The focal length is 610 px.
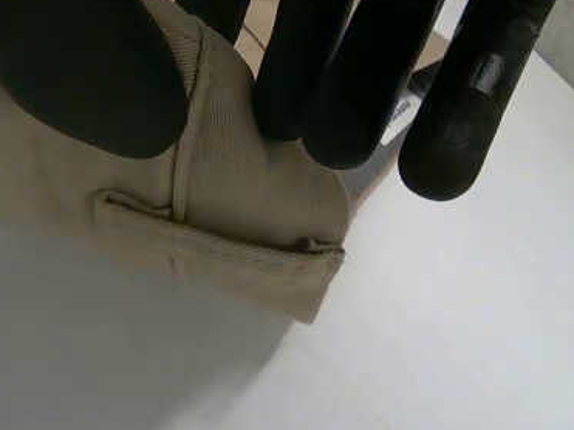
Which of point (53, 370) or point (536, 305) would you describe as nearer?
point (53, 370)

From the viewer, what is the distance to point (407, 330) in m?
0.259

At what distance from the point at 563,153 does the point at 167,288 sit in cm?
40.5

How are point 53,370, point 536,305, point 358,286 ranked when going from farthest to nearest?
point 536,305 → point 358,286 → point 53,370

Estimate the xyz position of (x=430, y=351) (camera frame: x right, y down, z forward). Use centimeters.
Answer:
(5.9, 5.7, 26.0)

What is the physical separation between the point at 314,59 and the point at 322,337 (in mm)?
125

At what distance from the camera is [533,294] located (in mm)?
336

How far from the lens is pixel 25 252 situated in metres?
0.180

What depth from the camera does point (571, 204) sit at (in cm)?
44.3

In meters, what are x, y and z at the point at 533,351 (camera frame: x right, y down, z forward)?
(0.119, 0.066, 0.307)

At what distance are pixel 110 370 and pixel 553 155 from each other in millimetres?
412

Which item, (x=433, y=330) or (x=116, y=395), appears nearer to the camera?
(x=116, y=395)

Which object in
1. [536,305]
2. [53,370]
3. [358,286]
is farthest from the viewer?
[536,305]

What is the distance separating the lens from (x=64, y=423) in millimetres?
160

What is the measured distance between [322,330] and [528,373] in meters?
0.121

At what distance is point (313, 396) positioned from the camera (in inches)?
8.32

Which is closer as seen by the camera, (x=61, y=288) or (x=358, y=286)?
(x=61, y=288)

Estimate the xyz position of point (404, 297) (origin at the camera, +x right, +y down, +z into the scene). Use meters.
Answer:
(0.051, 0.036, 0.270)

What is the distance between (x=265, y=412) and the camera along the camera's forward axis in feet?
0.647

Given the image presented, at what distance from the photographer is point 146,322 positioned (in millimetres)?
190

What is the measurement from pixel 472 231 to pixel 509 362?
75 millimetres

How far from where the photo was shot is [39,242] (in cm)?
18.4

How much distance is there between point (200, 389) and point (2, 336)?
0.060 m
